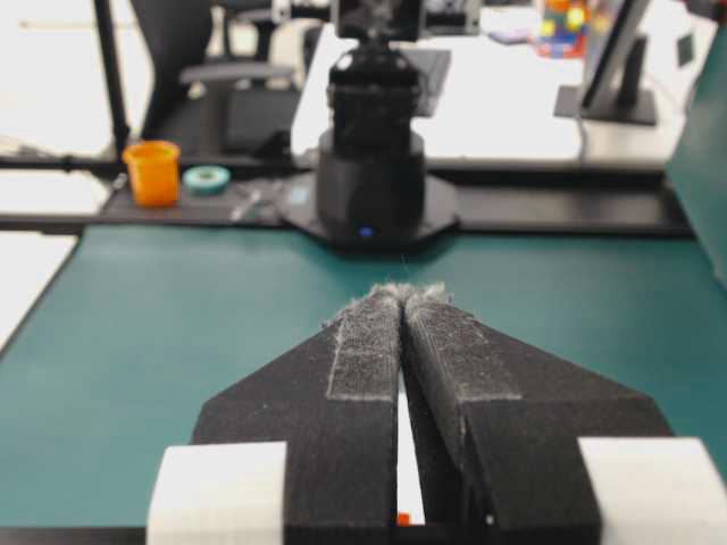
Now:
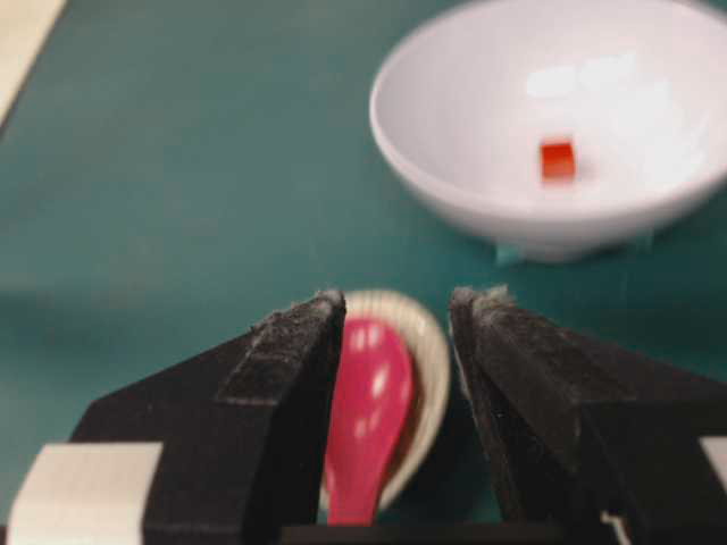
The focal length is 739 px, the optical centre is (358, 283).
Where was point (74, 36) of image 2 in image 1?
[54, 316]
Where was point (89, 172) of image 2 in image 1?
[42, 450]
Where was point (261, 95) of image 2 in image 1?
[196, 409]
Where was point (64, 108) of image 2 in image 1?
[33, 384]
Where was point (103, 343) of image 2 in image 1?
out of view
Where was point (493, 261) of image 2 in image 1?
out of view
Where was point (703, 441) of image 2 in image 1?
on the gripper
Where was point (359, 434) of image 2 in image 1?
out of view
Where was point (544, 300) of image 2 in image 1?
out of view
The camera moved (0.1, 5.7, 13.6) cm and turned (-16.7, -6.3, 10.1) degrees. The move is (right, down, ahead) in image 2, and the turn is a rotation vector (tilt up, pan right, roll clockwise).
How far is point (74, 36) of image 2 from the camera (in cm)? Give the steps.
Match in image 1: (54, 316)
Lens distortion: small
Without the rotation = (54, 316) rotated by (16.7, 6.3, -10.1) degrees = (132, 146)
Shift in y = 146 − 36 = 110 px
Pixels from centre = 146 − 283 = -137 px
Depth = (focal length × move down − pixels from centre × move ahead) / shift = (739 × 5.7 − (-137) × 13.6) / 110 = (4212.3 − (-1863.2)) / 110 = 6075.5 / 110 = 55.2 cm
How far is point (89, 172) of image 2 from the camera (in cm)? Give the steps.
Match in image 1: (42, 450)
Lens distortion: small
Without the rotation = (42, 450) rotated by (16.7, 6.3, -10.1) degrees = (155, 273)
Shift in y = 273 − 172 = 101 px
Pixels from centre = 273 − 283 = -10 px
Depth = (focal length × move down − pixels from centre × move ahead) / shift = (739 × 5.7 − (-10) × 13.6) / 101 = (4212.3 − (-136)) / 101 = 4348.3 / 101 = 43.1 cm
